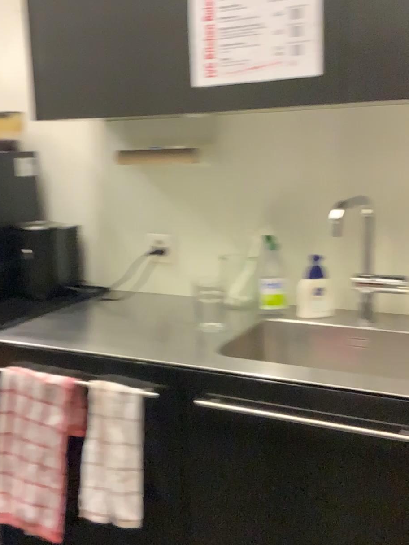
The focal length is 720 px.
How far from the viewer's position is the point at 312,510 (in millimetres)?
1473

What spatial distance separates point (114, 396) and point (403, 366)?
0.63m

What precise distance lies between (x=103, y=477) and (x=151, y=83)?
933 mm

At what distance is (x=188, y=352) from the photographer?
5.39ft

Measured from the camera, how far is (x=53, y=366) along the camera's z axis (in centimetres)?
170

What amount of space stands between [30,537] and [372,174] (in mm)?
1300

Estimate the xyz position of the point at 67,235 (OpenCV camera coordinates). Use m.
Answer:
(-0.41, -0.11, 2.14)

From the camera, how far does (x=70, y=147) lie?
7.43 feet

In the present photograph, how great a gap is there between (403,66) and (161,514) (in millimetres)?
1090

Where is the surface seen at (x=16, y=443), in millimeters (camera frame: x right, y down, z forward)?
(-465, 424, 1766)

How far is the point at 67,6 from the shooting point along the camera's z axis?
1766 millimetres

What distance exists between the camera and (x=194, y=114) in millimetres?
2033

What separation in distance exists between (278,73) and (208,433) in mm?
794

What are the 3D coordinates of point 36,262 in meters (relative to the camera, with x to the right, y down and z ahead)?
(-0.50, -0.03, 2.12)

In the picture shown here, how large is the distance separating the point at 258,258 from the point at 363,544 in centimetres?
88

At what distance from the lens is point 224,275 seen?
2.14m

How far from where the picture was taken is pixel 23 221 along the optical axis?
6.93 ft

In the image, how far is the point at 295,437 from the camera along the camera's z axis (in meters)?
1.46
